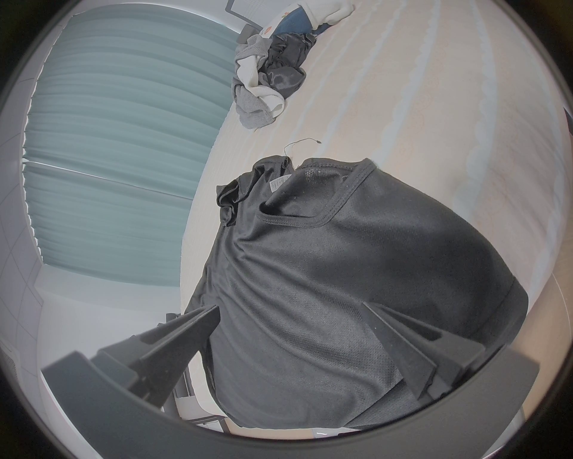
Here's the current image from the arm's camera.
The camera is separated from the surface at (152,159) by 1106 mm.
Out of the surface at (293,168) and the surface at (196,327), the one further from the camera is the surface at (293,168).
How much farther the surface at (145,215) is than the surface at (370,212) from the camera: 1263 mm.
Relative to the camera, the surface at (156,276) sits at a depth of 1893 mm.
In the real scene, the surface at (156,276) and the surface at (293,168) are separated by 2743 mm, point to point.
